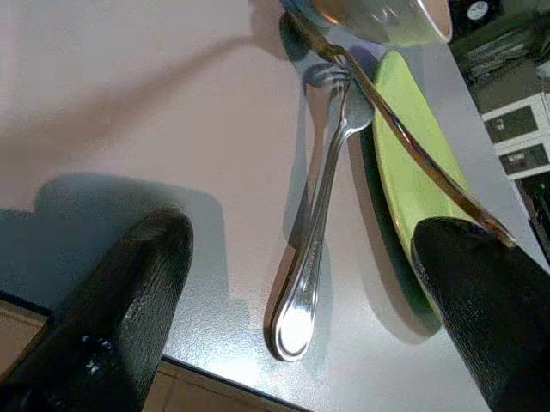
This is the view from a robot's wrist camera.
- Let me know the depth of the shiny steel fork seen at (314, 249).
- ~14.0 cm
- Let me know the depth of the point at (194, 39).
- ~12.8 cm
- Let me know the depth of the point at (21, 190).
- ~7.9 cm
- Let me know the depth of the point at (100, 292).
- ~6.4 cm
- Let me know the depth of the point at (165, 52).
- ~11.7 cm
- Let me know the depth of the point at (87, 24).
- ~10.0 cm
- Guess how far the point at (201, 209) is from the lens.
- ~11.1 cm
